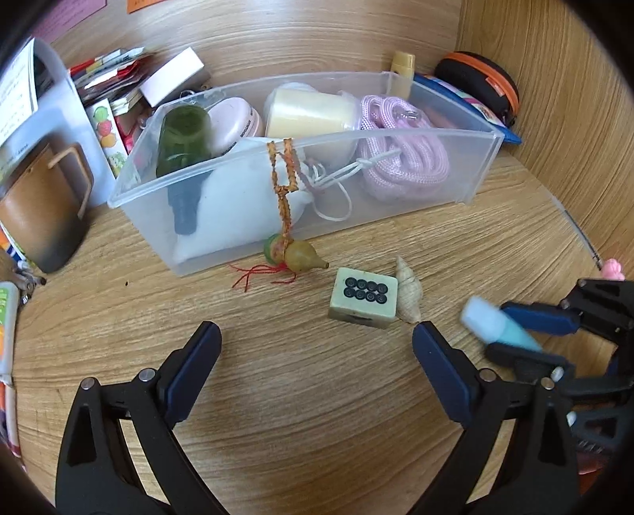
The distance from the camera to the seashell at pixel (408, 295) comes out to 5.1 inches.
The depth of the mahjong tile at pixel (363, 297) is 4.8 inches.
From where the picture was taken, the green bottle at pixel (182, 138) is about 5.3 inches away.
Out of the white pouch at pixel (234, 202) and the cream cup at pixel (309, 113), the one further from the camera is the cream cup.
